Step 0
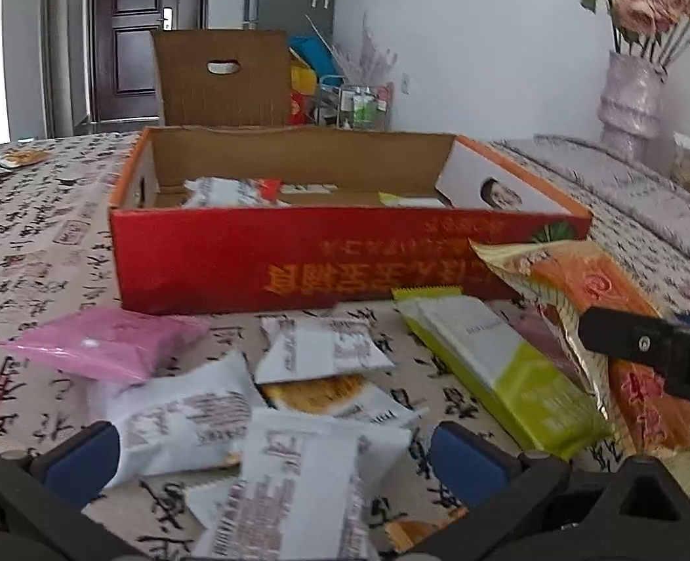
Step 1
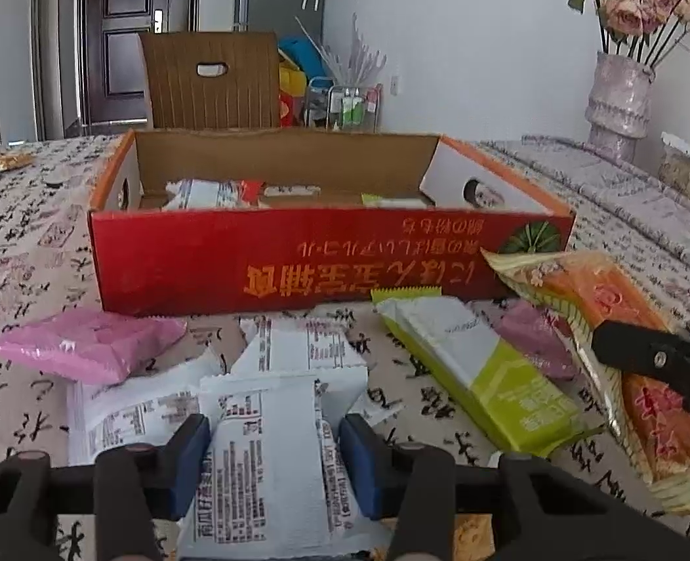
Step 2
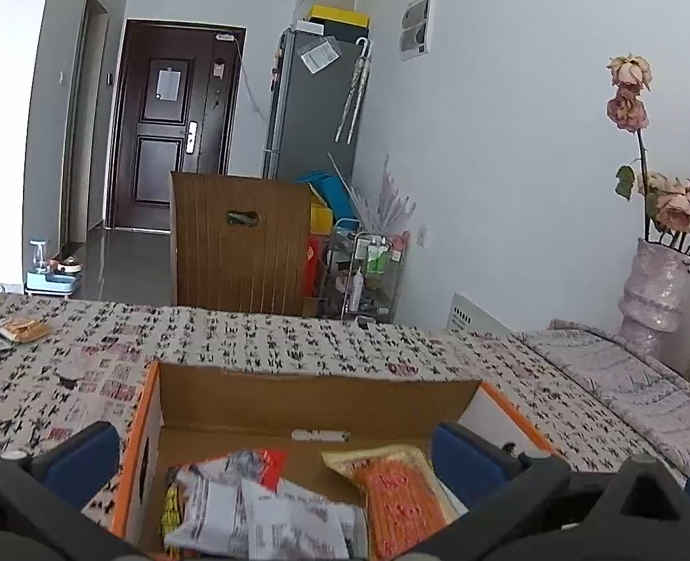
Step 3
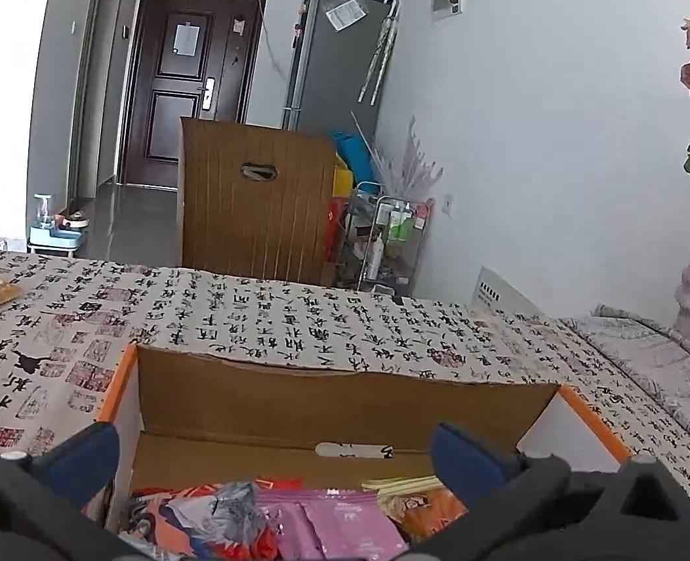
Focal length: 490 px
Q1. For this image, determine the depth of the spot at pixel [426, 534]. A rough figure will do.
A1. The camera is 25cm from the spot at pixel [426, 534].

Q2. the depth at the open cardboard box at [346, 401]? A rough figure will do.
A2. Looks like 33cm.

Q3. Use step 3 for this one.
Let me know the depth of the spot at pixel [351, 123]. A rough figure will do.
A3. Around 297cm.

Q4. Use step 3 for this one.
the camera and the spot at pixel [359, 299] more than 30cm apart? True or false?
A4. True

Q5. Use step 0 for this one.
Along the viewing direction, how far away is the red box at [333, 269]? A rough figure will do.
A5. Roughly 29cm from the viewpoint.

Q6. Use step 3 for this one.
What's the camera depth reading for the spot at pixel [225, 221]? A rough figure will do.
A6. It's about 110cm away.

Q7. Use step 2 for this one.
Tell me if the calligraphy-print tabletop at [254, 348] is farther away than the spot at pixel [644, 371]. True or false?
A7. False

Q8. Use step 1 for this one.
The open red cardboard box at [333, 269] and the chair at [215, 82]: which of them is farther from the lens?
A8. Farther: the chair

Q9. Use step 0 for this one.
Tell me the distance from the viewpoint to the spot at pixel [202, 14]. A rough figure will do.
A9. That's 408cm.

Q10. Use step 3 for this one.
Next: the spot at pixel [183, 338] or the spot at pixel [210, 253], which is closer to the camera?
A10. The spot at pixel [183, 338], I think.

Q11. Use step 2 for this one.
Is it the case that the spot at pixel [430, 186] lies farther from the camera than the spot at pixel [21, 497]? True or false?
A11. True

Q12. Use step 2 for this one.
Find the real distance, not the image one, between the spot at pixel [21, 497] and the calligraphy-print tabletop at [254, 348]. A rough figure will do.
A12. About 58cm.

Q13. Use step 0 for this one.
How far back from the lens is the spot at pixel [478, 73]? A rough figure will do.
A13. 151cm, roughly.

